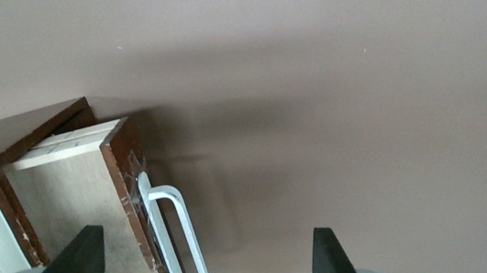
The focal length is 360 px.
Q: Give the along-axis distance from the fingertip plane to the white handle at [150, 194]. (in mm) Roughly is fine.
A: Around 198 mm
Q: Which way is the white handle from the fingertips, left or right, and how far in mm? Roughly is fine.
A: Left 72 mm
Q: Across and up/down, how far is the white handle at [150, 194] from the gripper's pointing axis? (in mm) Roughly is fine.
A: Left 72 mm, down 79 mm
